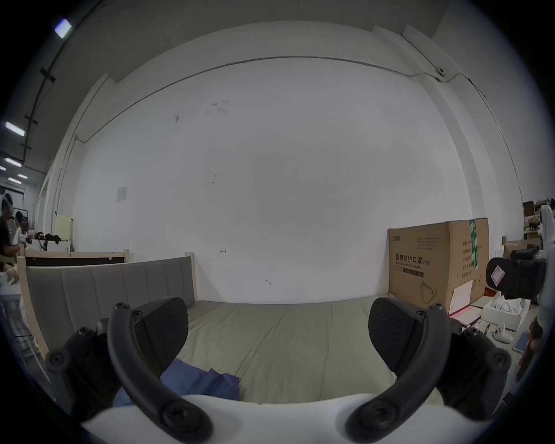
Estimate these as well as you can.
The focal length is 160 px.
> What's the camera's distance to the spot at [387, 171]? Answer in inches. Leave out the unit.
45.1
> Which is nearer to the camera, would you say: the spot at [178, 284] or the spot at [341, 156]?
spot at [178, 284]
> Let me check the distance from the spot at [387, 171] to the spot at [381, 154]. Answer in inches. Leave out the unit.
6.6
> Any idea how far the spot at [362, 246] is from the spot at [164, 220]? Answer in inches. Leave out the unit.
65.4
